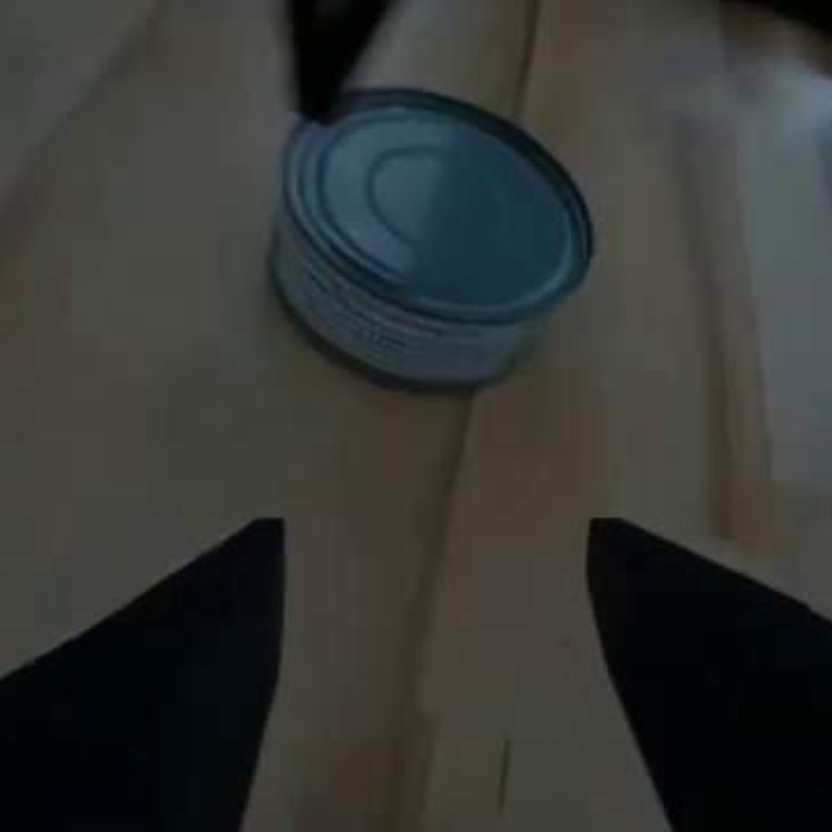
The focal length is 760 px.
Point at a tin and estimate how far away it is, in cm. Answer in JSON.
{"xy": [431, 232], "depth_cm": 19.2}
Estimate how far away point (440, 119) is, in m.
0.21
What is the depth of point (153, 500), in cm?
16.8
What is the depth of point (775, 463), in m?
0.22
